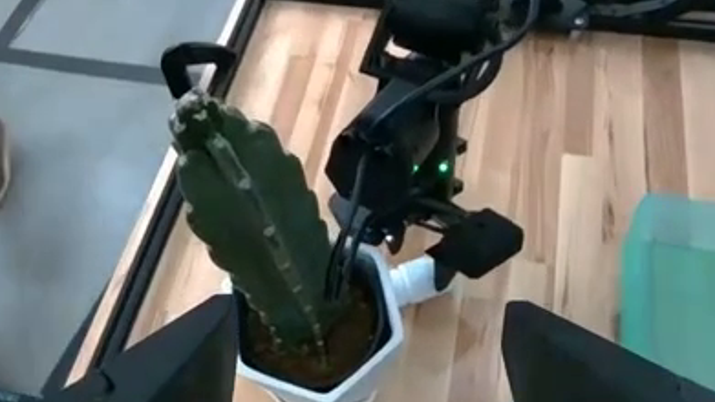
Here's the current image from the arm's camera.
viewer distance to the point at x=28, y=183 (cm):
172.5
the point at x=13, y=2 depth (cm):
217.4
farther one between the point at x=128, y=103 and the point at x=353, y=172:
point at x=128, y=103
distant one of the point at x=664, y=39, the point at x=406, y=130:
point at x=664, y=39
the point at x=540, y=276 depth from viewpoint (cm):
60.7
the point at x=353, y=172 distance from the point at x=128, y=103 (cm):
165.2
